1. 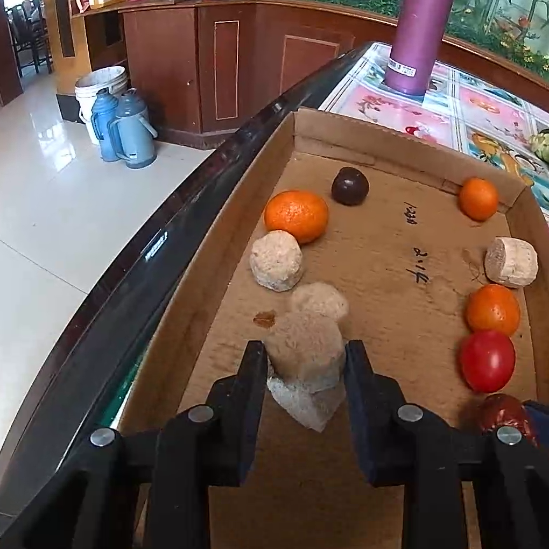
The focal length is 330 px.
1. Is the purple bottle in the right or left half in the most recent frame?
right
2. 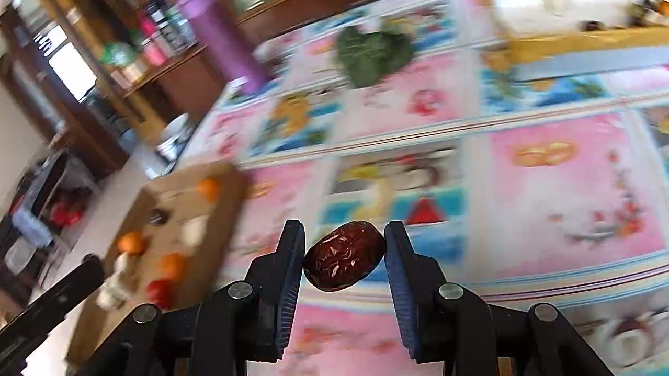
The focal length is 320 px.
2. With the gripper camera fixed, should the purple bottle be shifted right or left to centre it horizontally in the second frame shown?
right
